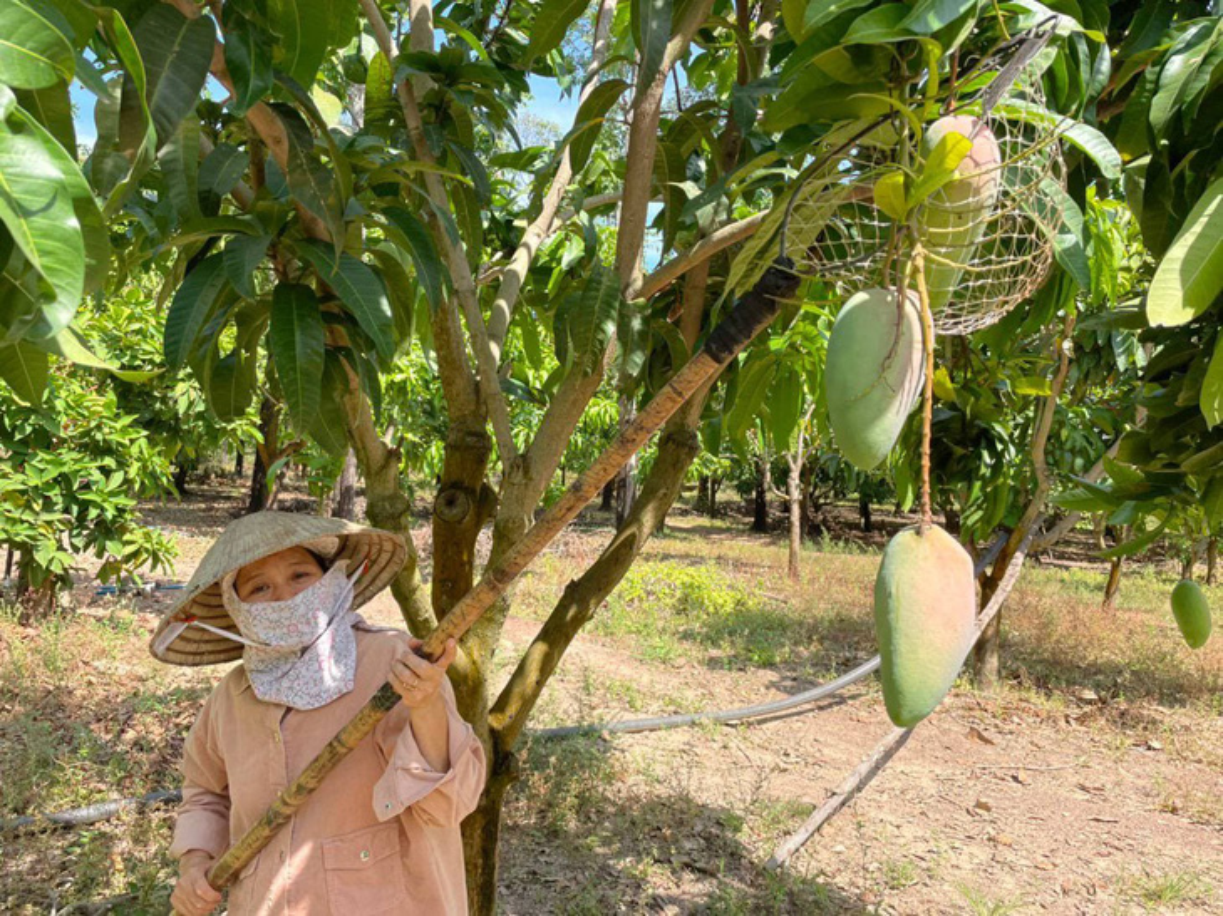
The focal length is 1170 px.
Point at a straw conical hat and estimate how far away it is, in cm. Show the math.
Position in the image: (260, 546)
Endpoints: (149, 643), (391, 533)
Apparent size = √((391 − 149)² + (643 − 533)²) = 266 px
Actual size ≈ 42.2 cm
Depth = focal length × actual size / apparent size = 1170 × 42.2 / 266 = 185.6 cm
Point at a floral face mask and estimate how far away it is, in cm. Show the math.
Position in the image: (299, 640)
Endpoints: (257, 695), (357, 570)
Apparent size = √((357 − 257)² + (695 − 570)²) = 160 px
Actual size ≈ 24.4 cm
Depth = focal length × actual size / apparent size = 1170 × 24.4 / 160 = 178.4 cm
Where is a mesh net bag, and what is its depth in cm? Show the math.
Position in the image: (942, 218)
Endpoints: (784, 248), (1063, 181)
Apparent size = √((1063 − 784)² + (248 − 181)²) = 287 px
Actual size ≈ 27.0 cm
Depth = focal length × actual size / apparent size = 1170 × 27.0 / 287 = 110.1 cm
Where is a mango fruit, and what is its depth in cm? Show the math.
Position in the image: (922, 620)
Endpoints: (910, 725), (932, 526)
Apparent size = √((932 − 910)² + (725 − 526)²) = 200 px
Actual size ≈ 16.6 cm
Depth = focal length × actual size / apparent size = 1170 × 16.6 / 200 = 97.1 cm
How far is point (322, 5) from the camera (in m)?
1.32
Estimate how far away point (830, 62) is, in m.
1.04
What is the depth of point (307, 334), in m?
1.51
